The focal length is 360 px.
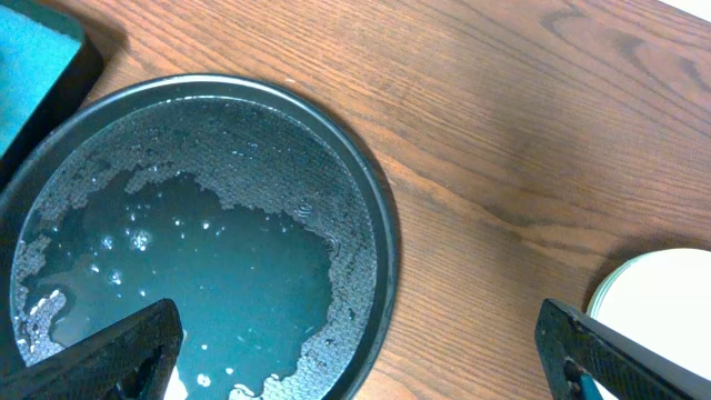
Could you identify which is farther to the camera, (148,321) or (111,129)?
(111,129)

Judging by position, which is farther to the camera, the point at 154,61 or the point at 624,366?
the point at 154,61

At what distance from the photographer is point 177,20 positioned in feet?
1.270

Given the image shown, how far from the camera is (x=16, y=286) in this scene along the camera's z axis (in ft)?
1.046

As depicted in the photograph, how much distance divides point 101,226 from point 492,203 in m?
0.379

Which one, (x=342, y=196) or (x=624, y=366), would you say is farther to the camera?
(x=342, y=196)

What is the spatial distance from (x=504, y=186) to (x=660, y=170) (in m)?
0.176

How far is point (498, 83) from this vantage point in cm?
39.4

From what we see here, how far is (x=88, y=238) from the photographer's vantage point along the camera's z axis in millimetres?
330

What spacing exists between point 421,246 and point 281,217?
0.456ft

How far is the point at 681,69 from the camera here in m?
0.410

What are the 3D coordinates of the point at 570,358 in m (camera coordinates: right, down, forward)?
(0.050, 0.036, 0.081)

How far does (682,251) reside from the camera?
0.341 meters

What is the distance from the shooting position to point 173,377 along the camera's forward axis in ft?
1.023

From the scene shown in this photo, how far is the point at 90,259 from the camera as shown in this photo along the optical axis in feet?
1.073

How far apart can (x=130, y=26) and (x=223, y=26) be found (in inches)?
3.88

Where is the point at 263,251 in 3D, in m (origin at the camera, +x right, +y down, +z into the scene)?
(-0.083, 0.050, 0.339)

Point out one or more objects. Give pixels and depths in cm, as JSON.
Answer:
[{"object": "plates", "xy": [660, 296], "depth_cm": 34.9}]
